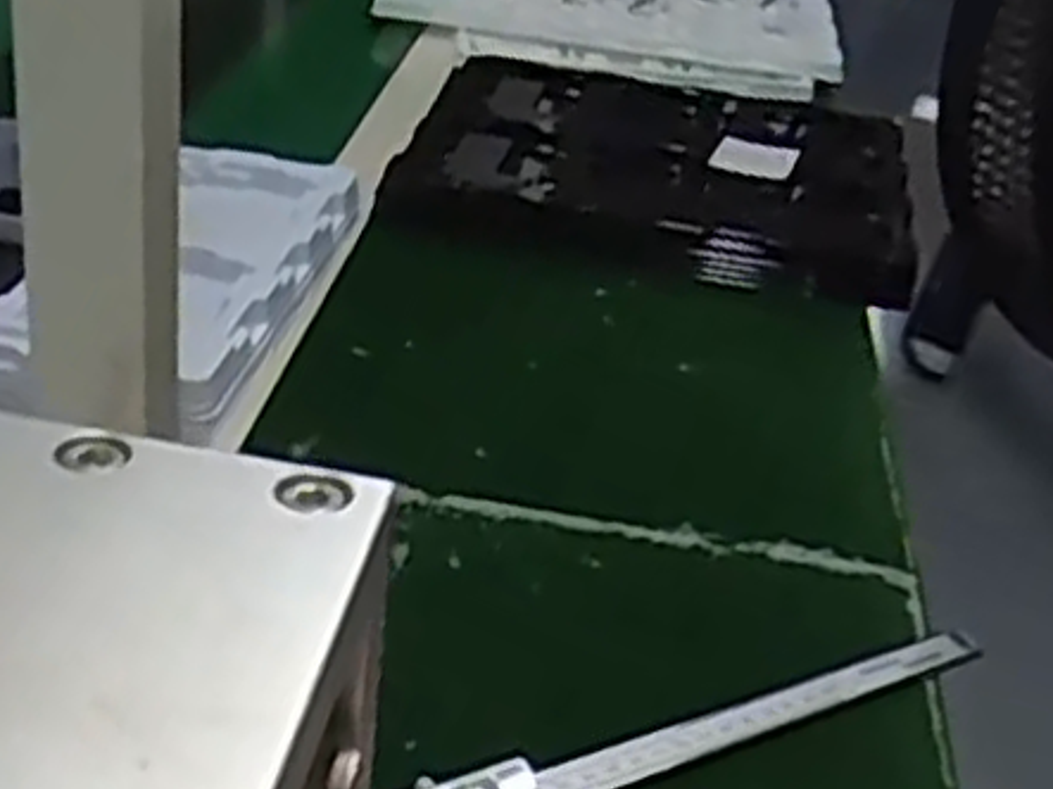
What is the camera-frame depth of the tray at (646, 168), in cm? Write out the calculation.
Edge pixels: (389, 164), (914, 235)
Actual size parallel to the image plane ≈ 35.9 cm
Apparent size = √((914 − 389)² + (235 − 164)²) = 530 px
Focal length ≈ 1510 px
Distance = focal length × actual size ÷ apparent size = 1510 × 35.9 ÷ 530 = 102.3 cm
